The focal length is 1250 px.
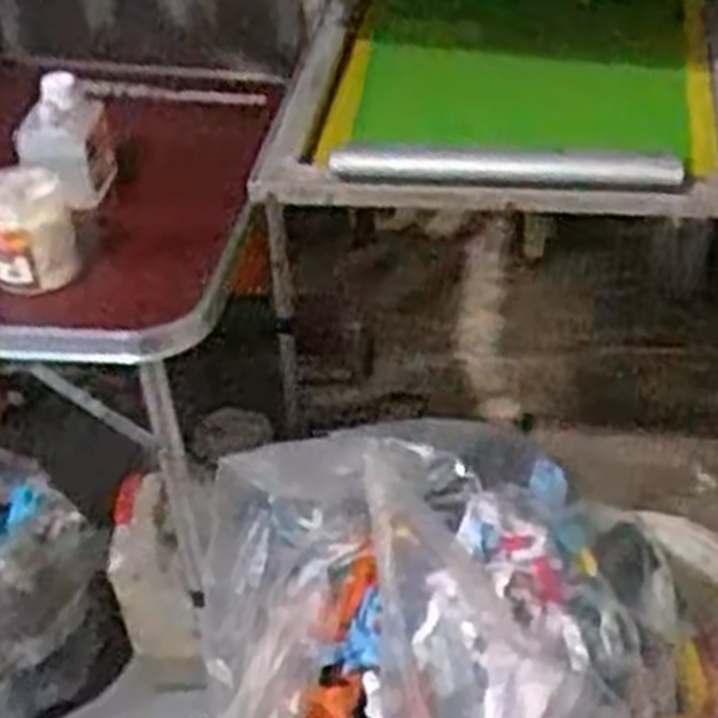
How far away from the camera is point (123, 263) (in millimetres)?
1484

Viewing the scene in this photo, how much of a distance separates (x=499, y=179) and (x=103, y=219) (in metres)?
0.48

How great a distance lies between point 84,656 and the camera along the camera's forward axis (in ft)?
5.33

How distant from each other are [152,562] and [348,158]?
1.980 feet

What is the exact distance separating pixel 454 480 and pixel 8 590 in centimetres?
55.2

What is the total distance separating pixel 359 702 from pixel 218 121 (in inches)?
26.28

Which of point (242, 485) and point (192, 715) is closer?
point (242, 485)

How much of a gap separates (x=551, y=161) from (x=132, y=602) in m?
0.77

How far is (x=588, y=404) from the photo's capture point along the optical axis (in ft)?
7.17

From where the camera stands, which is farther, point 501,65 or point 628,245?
point 628,245

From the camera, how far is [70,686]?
1.66 metres

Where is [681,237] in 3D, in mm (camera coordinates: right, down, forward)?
(522, -197, 1972)

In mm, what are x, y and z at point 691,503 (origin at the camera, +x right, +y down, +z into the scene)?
(553, 240, 2022)

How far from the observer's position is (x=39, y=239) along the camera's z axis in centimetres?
125.0

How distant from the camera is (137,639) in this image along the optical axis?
1.62m

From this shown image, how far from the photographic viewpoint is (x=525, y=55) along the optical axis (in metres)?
1.59

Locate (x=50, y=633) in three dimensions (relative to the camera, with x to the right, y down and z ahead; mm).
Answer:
(-364, 331, 1575)

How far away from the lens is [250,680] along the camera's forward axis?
1432mm

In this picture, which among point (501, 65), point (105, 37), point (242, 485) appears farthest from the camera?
point (105, 37)

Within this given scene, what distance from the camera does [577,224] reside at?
2014mm

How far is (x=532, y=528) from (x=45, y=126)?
66.0 centimetres

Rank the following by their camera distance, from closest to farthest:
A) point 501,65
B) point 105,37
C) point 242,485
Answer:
point 242,485
point 501,65
point 105,37
